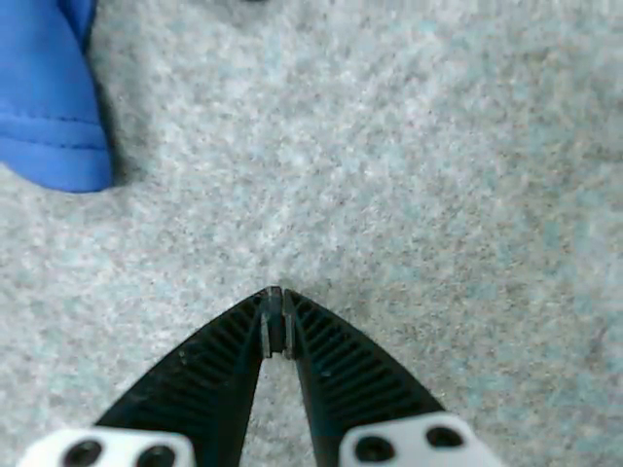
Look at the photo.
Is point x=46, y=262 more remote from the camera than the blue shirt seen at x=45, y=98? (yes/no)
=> Yes.
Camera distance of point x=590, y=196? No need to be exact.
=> 12 centimetres.
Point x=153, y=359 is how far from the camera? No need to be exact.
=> 13 centimetres.
